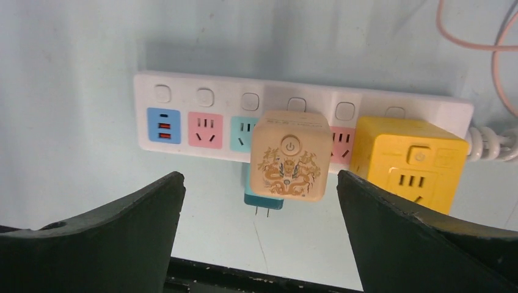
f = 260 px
- If a robot told to pick up whichever of the beige cube plug or the white power strip is on the right grabbed the wrong one, which did it grab?
- The white power strip
- Someone sees this photo reflected in a mirror. Which half, left or right, should they look at to find the yellow adapter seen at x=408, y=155?
- Left
- To grab the white power strip from the side while staying clear of the yellow adapter, approach from its left or right side, camera's view?
- Left
